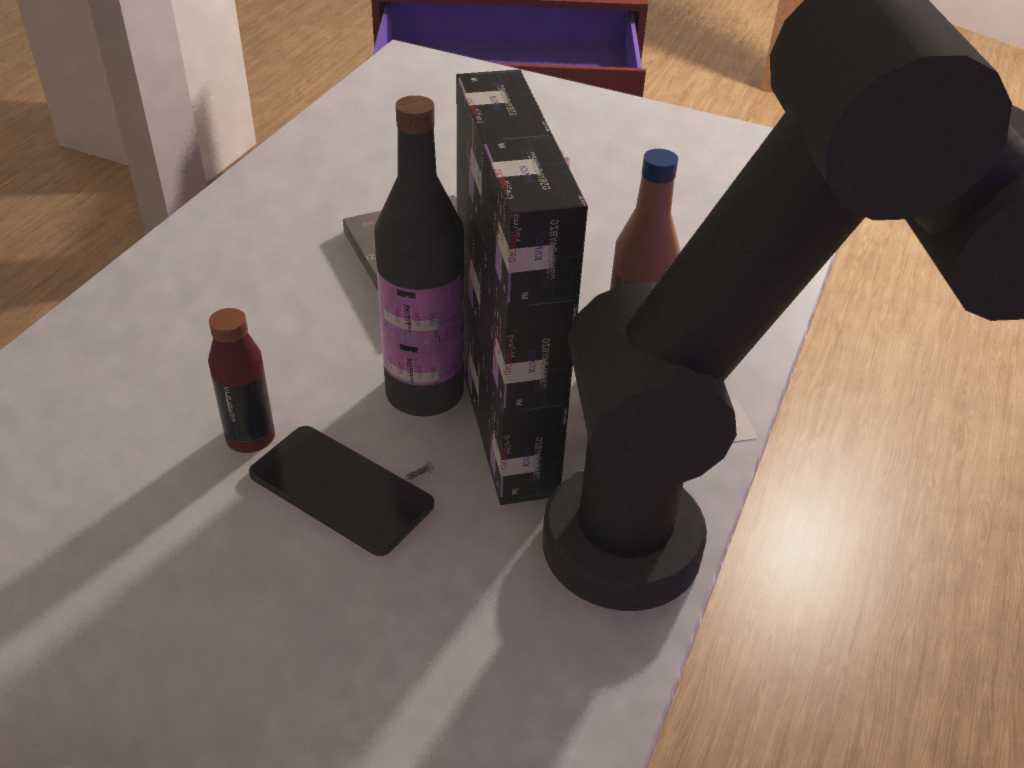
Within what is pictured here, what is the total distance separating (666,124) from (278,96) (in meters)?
1.95

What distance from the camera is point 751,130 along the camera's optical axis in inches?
55.21

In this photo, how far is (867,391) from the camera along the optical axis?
7.191 feet

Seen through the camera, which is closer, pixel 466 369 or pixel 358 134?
pixel 466 369

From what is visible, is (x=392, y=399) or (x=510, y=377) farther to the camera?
(x=392, y=399)

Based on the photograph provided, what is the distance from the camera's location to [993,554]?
1.88 metres

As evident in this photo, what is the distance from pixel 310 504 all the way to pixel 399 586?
4.43 inches

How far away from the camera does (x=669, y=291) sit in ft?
2.22

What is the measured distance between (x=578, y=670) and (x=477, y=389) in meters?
0.28

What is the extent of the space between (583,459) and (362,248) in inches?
14.75

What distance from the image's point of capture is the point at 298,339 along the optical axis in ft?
3.46

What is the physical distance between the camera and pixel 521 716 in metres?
0.75

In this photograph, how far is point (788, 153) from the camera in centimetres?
60.7

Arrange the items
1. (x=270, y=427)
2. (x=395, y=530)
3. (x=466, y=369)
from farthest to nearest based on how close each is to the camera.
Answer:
1. (x=466, y=369)
2. (x=270, y=427)
3. (x=395, y=530)

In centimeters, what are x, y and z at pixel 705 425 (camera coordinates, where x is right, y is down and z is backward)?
(13.1, 2.8, -69.8)

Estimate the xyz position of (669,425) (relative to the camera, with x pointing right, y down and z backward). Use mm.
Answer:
(106, 28, -695)

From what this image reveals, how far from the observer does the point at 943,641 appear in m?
1.74
